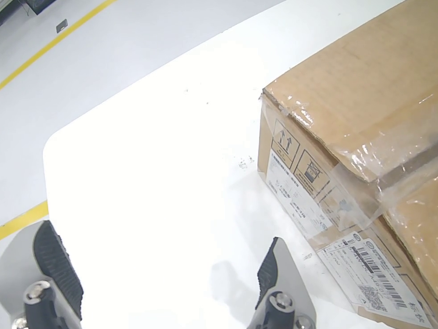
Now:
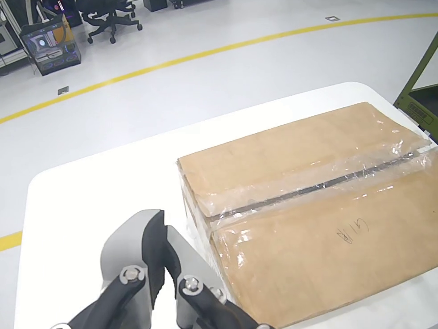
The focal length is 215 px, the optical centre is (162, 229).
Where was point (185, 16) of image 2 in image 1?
out of view
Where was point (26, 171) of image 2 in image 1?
[45, 131]
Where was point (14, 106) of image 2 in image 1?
[16, 58]
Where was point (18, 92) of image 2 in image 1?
[16, 41]
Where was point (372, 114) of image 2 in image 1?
out of view
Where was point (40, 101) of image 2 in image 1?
[40, 45]
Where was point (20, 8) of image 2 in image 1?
out of view
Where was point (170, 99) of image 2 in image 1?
[187, 4]
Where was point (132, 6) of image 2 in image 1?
out of view
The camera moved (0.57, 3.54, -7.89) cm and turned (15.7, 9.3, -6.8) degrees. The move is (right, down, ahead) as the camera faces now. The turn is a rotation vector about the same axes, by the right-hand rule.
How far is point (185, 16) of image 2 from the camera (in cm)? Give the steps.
Same point in image 1: out of view, so can't triangulate
Depth ≈ 252.9 cm
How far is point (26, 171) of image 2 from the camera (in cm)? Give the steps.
Same point in image 1: (45, 131)
Lens distortion: too large to triangulate
Depth ≈ 155.0 cm
